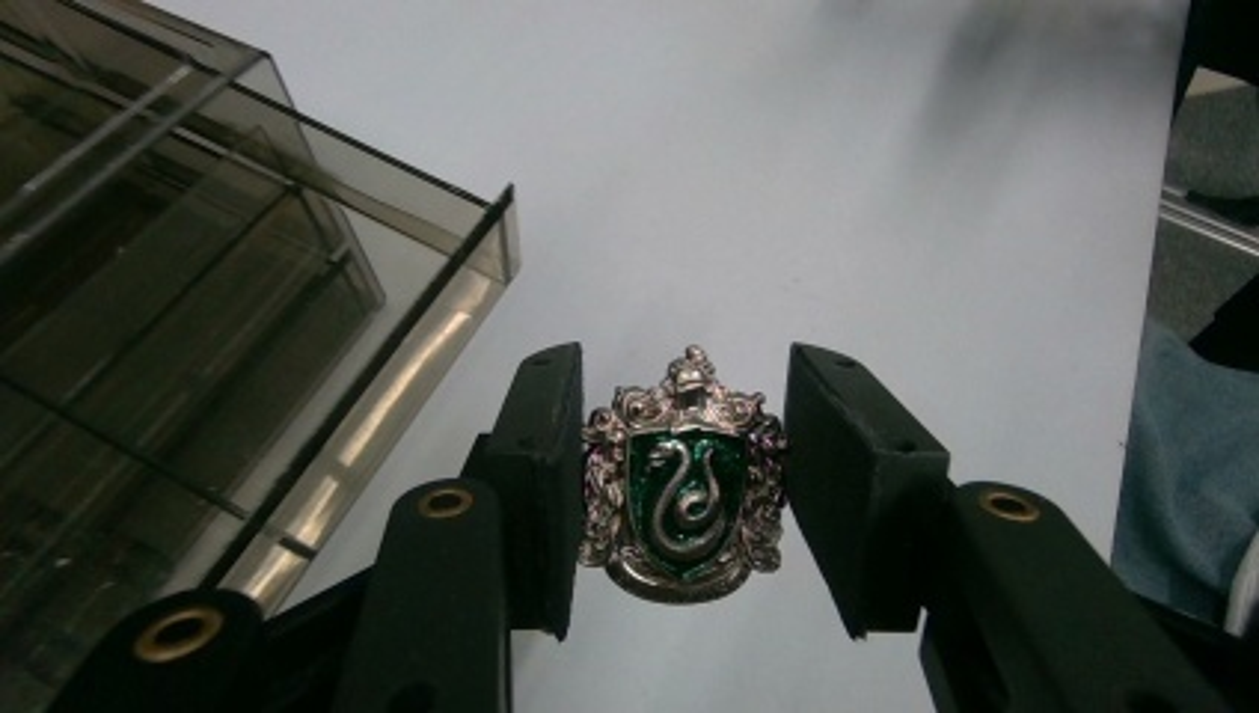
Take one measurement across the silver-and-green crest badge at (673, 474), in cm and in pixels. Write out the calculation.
Real span ≈ 2.7 cm
Edge pixels: (585, 472), (778, 477)
Span in the image = sqrt((778 - 585)^2 + (477 - 472)^2) = 193 px
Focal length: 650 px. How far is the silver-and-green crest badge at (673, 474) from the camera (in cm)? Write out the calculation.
Depth = focal length * real span / span in the image = 650 * 2.7 / 193 = 9.1 cm
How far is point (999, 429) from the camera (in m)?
0.231
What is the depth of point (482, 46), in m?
0.301
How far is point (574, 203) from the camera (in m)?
0.262
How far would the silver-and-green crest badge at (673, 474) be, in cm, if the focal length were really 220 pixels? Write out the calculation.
Depth = focal length * real span / span in the image = 220 * 2.7 / 193 = 3.1 cm
